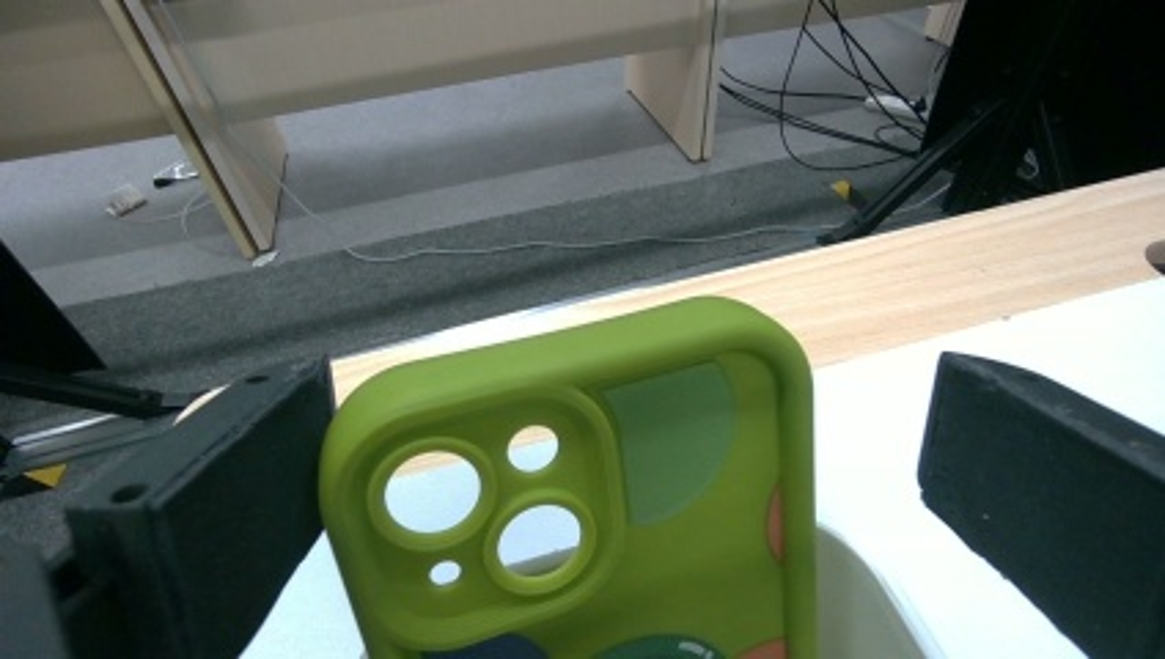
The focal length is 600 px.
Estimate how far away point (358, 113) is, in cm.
208.7
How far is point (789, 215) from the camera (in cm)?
149.5
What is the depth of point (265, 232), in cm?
153.0
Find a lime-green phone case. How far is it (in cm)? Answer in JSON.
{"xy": [666, 391], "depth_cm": 8.1}
